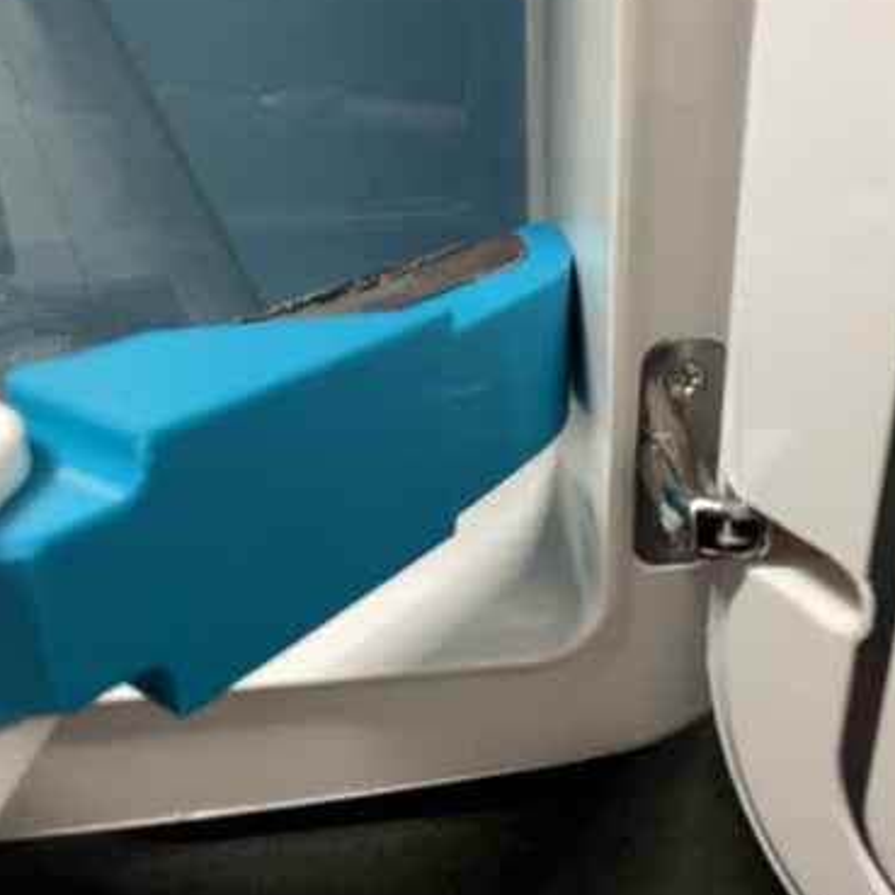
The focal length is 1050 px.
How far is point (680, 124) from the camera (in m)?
0.125
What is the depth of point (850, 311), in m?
0.110
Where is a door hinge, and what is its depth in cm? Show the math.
Position in the image: (685, 483)
Edges: (689, 341), (704, 562)
Size in the image = sqrt((704 - 689)^2 + (562 - 341)^2) = 222 px
Actual size: about 2.9 cm
Depth = focal length * actual size / size in the image = 1050 * 2.9 / 222 = 13.7 cm
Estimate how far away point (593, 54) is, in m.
0.138
